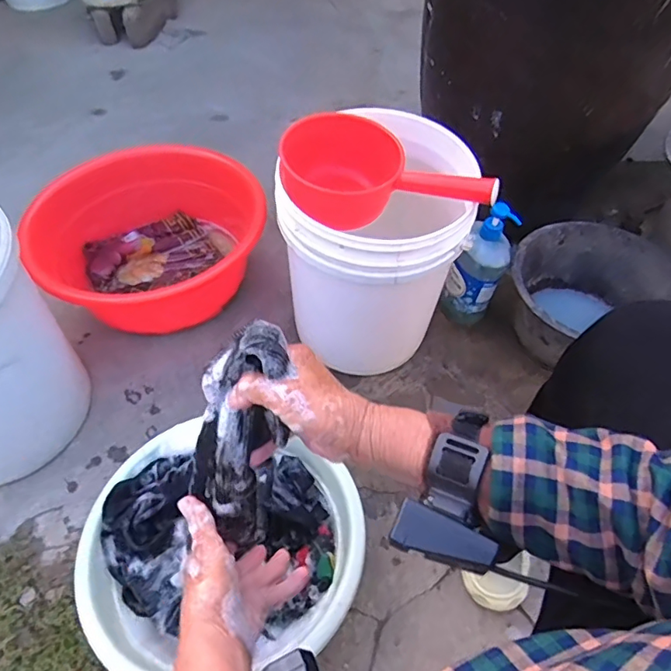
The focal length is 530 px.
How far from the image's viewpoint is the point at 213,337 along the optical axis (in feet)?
3.318

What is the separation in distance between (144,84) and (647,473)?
5.685 feet

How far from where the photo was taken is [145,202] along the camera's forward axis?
3.717 ft

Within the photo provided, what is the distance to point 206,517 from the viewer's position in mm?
445

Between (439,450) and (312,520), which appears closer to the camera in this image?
(439,450)

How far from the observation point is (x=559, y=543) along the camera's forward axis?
33.6 centimetres

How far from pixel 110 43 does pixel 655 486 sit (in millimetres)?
2016

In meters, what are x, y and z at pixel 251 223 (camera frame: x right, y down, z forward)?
(-0.161, -0.215, 1.007)

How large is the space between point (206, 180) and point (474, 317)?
61.3cm

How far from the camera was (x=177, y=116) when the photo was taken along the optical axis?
4.993 feet

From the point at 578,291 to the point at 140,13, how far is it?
1591 millimetres

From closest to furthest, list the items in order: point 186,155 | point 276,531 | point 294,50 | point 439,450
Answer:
1. point 439,450
2. point 276,531
3. point 186,155
4. point 294,50

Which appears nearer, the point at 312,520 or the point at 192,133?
the point at 312,520

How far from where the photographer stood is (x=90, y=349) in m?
1.002

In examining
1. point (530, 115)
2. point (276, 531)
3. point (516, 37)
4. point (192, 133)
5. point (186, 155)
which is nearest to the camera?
point (276, 531)

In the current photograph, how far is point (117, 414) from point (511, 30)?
35.71 inches

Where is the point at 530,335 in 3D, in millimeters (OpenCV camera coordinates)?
(358, 1, 963)

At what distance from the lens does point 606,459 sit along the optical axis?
332 millimetres

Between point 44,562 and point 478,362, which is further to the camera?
point 478,362

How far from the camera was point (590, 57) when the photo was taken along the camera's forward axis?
2.703 feet

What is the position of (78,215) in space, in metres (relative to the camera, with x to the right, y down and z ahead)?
(-0.507, -0.237, 1.040)

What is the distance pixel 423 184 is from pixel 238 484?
0.494 metres

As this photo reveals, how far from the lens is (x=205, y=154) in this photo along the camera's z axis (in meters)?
1.049
